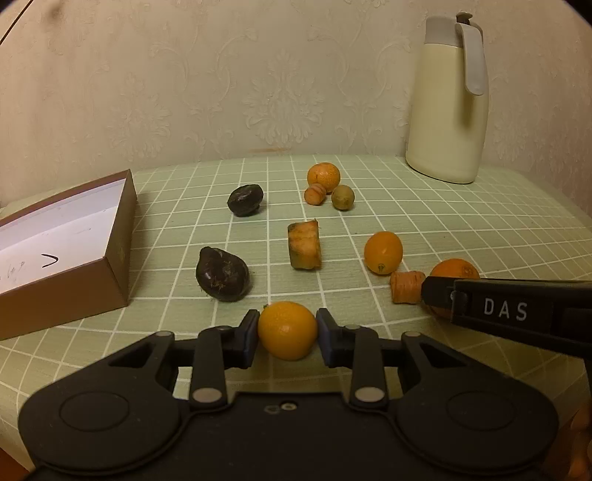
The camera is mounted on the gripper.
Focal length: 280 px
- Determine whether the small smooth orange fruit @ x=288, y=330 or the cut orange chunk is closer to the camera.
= small smooth orange fruit
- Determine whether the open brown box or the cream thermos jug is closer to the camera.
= open brown box
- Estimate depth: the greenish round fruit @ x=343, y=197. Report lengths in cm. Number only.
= 27.2
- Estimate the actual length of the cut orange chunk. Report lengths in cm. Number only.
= 3.6
